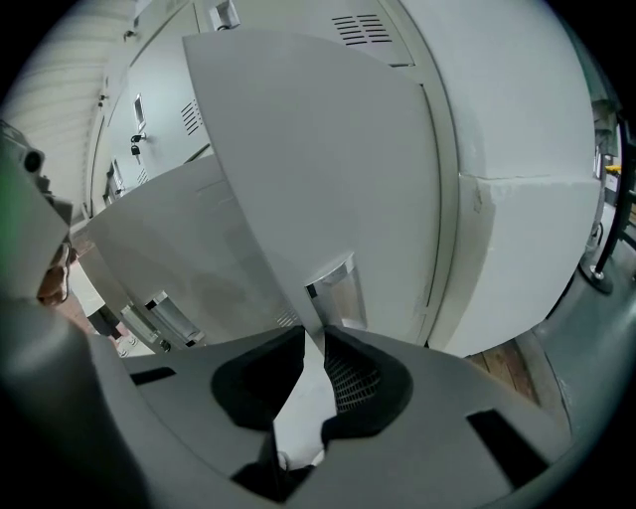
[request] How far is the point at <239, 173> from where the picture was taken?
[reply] 2.5 inches
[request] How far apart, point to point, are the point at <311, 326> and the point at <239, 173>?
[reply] 4.3 inches
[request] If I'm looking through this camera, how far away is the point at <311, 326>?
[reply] 4.1 inches
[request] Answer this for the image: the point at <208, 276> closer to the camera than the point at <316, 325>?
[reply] no
